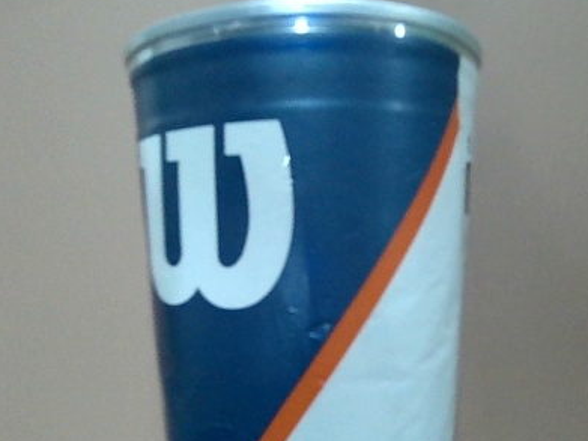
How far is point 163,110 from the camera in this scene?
0.339 feet

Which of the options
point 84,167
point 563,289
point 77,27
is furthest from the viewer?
point 77,27

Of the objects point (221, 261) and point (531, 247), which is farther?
point (531, 247)

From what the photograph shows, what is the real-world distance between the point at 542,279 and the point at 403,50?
225 mm

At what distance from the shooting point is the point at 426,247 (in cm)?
9.6

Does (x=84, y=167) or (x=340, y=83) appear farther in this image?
(x=84, y=167)

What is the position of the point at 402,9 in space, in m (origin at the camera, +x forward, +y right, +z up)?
(0.092, 0.017, 0.032)

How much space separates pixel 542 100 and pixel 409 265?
25.9 centimetres

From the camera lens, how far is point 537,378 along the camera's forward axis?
0.266 meters

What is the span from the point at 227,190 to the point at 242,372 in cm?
3.0

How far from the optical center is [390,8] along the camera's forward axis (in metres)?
0.091

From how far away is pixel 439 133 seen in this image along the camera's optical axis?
0.314ft

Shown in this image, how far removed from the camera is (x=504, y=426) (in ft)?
0.853

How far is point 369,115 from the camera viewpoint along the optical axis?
0.300 feet

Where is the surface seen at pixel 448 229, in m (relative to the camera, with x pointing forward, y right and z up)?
(0.098, 0.027, -0.002)

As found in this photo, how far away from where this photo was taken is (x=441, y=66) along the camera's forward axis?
0.095 m

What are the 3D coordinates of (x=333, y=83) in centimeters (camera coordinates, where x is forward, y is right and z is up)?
(9.1, 0.6, 2.1)

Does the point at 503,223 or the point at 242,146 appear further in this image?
the point at 503,223

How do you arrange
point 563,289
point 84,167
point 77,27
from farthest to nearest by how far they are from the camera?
point 77,27 > point 84,167 > point 563,289

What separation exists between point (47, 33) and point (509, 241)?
10.97 inches

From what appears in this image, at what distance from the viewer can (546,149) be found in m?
0.304

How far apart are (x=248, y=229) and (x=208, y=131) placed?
0.056 feet

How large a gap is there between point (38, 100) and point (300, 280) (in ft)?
0.954
